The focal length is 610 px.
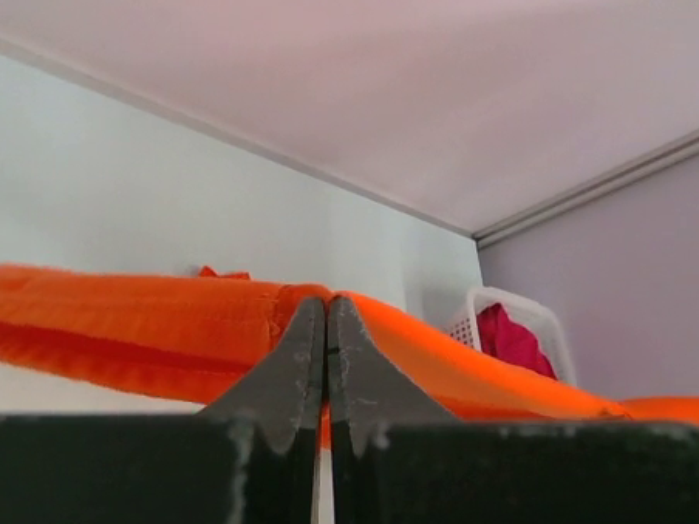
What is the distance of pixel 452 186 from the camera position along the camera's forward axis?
3.348 ft

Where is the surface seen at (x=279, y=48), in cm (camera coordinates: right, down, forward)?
(-8.3, -25.1, 69.7)

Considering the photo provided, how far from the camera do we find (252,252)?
2.569 feet

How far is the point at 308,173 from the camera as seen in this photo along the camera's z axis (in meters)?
0.915

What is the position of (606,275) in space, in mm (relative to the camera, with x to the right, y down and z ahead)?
(430, 22, 1019)

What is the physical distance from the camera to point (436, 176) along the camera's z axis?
99.0 cm

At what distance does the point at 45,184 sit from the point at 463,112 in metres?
0.540

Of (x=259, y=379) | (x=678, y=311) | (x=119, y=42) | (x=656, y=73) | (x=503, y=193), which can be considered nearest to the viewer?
(x=259, y=379)

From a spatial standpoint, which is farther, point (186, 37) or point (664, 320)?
point (664, 320)

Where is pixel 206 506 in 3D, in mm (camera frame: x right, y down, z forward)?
(-8, 13, 32)

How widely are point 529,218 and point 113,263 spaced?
2.513 ft

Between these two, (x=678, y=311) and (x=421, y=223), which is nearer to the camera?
(x=678, y=311)

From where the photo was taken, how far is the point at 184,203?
28.96 inches

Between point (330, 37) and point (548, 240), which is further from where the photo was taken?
point (548, 240)

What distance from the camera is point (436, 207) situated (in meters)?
1.086

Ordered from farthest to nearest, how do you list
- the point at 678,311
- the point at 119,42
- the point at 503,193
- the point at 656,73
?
the point at 503,193, the point at 678,311, the point at 656,73, the point at 119,42

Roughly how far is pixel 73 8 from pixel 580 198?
0.842m

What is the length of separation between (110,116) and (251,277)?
0.259 m

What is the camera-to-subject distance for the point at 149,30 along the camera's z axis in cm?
65.2

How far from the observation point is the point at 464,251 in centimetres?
113.9

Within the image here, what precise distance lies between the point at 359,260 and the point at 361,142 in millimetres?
177

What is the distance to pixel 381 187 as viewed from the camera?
1.003 m

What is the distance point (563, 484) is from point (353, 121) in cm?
82.9
